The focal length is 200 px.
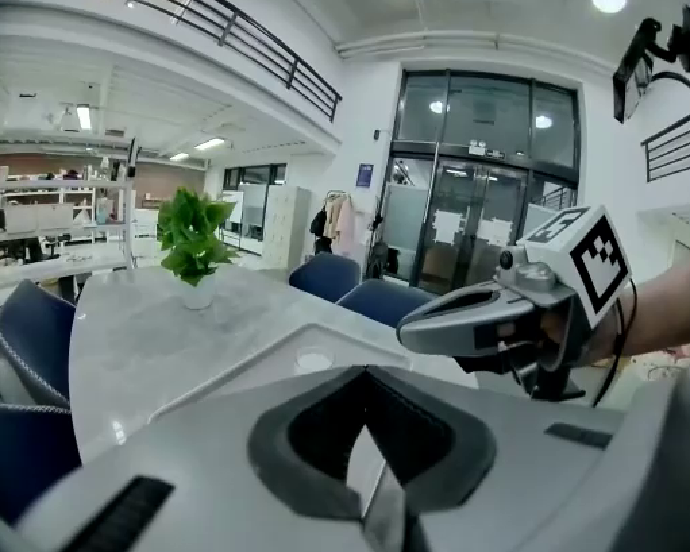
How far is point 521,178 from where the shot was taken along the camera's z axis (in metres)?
2.484

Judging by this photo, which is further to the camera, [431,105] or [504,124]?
[431,105]

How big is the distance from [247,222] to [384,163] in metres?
4.188

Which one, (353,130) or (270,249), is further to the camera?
(270,249)

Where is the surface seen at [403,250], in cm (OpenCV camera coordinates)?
(109.9, -48.8, 374.0)

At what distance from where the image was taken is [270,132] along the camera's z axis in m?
3.449

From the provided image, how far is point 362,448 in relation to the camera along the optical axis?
0.230 meters

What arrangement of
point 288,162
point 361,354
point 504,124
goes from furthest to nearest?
point 288,162 → point 504,124 → point 361,354

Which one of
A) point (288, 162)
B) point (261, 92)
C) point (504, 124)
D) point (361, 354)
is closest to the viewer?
point (361, 354)

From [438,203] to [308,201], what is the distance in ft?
8.547

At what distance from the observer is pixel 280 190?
13.139ft

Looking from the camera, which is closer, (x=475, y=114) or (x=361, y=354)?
(x=361, y=354)

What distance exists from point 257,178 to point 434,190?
15.508 feet

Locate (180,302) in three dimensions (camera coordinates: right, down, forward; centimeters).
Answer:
(-47.4, 8.0, 50.7)

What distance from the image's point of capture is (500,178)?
2680mm

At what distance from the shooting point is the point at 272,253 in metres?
4.358

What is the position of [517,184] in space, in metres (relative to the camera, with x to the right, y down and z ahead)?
(2.877, -1.543, 2.539)

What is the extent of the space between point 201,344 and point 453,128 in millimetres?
4424

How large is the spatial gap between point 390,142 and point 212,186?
5634 millimetres

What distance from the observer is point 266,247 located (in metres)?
4.421

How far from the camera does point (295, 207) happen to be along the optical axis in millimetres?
3896

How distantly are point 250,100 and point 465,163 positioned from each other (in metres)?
3.473

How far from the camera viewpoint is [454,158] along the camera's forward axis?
2.993 metres
